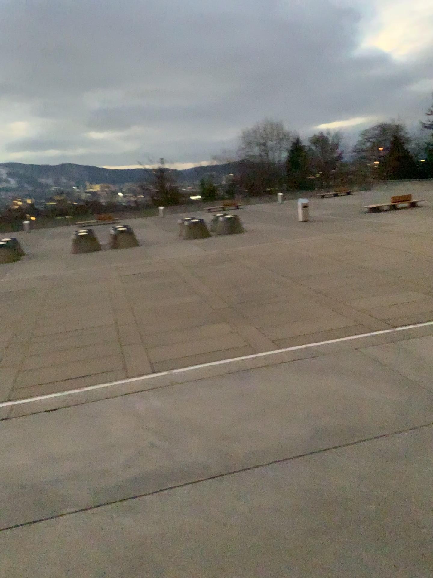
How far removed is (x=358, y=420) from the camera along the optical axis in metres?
3.13

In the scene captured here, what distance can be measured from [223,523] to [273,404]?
1.28 meters

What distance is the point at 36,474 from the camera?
114 inches

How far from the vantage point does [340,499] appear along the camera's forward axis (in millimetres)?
2393

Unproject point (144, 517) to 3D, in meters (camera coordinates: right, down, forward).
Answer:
(-0.36, 1.18, 2.41)

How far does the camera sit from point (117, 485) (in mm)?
2697

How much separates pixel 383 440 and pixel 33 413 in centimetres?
258

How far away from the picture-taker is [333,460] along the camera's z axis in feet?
8.91

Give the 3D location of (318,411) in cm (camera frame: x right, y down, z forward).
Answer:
(71, 89, 332)

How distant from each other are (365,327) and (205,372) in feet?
5.83

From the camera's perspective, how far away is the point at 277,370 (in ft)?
13.6

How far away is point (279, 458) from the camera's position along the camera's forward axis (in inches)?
110

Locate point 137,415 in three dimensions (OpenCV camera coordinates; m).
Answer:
(-0.58, 0.98, 3.55)

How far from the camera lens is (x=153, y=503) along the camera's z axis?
8.23ft

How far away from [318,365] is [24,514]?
8.29ft

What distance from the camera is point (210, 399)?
145 inches

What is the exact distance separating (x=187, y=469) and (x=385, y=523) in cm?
111
